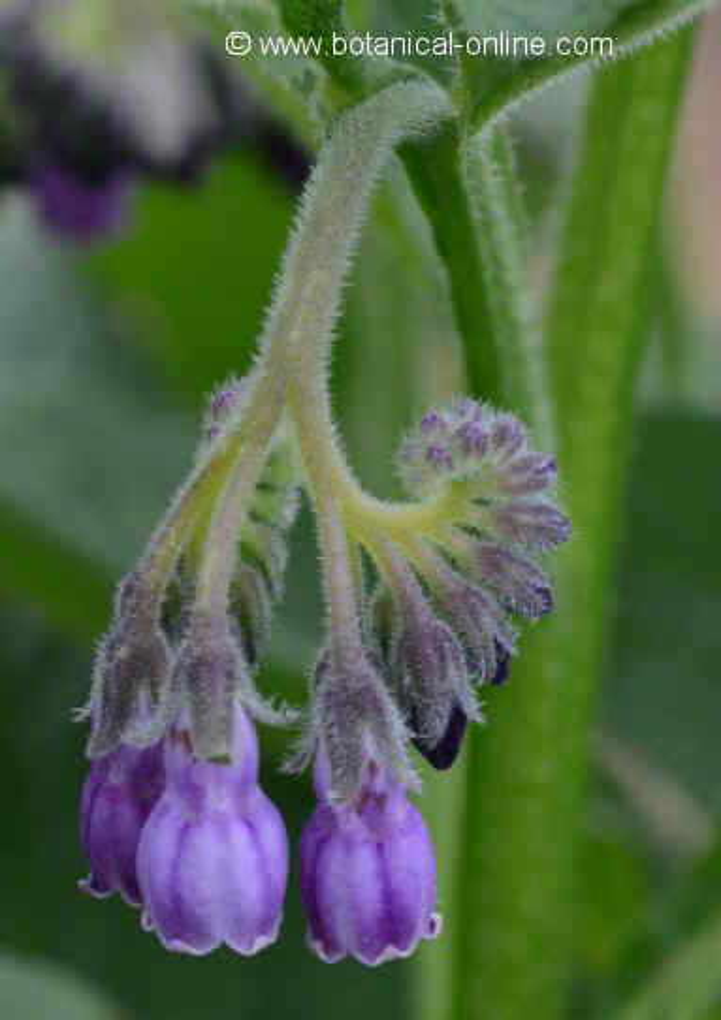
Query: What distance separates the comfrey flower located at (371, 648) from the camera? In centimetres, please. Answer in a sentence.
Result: The distance from the camera to the comfrey flower located at (371, 648) is 16.6 cm.
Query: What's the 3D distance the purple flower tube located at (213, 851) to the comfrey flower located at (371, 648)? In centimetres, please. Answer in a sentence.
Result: The distance separating the purple flower tube located at (213, 851) and the comfrey flower located at (371, 648) is roughly 1.6 cm.
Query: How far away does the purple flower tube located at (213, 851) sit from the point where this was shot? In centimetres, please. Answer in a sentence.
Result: The distance between the lens and the purple flower tube located at (213, 851) is 15.7 cm.
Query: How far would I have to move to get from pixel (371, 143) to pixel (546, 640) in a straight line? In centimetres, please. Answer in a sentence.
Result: Measured in 3D, the distance from pixel (371, 143) to pixel (546, 640) is 5.2 cm.
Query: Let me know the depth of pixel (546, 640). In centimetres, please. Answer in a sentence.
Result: From the viewpoint of this photo, pixel (546, 640) is 20.0 cm away.
